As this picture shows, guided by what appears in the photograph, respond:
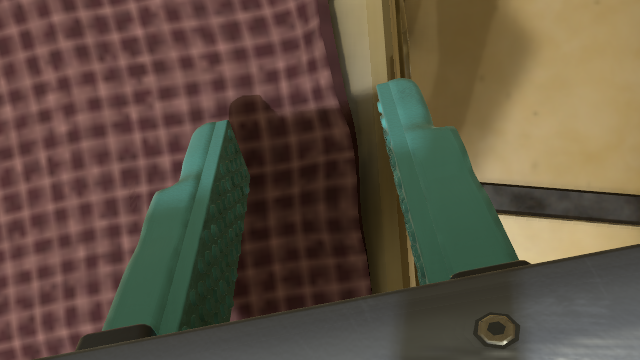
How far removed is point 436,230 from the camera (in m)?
0.092

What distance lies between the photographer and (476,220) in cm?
9.1

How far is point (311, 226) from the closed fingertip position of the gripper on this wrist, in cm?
3.4

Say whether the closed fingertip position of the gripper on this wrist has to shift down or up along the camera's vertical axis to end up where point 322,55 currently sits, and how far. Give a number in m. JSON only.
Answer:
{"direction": "up", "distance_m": 0.024}

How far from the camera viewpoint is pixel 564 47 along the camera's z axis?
0.643 meters

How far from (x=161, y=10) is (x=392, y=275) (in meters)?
0.112

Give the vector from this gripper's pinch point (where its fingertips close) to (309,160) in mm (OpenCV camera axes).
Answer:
(-1, 7, 21)

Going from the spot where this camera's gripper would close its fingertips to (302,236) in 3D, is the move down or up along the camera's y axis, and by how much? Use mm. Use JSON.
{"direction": "down", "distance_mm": 31}

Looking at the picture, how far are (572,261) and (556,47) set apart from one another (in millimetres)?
653

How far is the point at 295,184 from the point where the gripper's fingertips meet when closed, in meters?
0.026

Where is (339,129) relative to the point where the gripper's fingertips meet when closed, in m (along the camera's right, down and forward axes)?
(0.009, -0.002, 0.017)

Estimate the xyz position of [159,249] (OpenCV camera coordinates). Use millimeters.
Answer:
(-31, 13, 106)

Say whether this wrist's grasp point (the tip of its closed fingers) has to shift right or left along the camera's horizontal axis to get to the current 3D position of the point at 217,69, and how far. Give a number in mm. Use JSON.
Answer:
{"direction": "left", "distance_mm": 30}

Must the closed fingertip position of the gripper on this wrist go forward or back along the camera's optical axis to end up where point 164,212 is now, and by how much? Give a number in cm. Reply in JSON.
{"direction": "back", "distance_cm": 3.6}

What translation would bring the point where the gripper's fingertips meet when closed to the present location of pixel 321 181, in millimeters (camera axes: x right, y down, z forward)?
(3, 14, 18)

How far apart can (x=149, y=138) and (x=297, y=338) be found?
5.12 inches

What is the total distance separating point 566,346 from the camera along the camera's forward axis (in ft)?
0.180

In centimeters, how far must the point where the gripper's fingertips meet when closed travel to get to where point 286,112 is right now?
2.4

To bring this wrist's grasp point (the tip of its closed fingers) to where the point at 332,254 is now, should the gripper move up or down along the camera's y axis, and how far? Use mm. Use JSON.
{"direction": "down", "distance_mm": 36}

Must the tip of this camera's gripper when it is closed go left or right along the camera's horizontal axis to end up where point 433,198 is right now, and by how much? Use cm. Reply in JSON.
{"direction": "right", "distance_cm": 2.3}
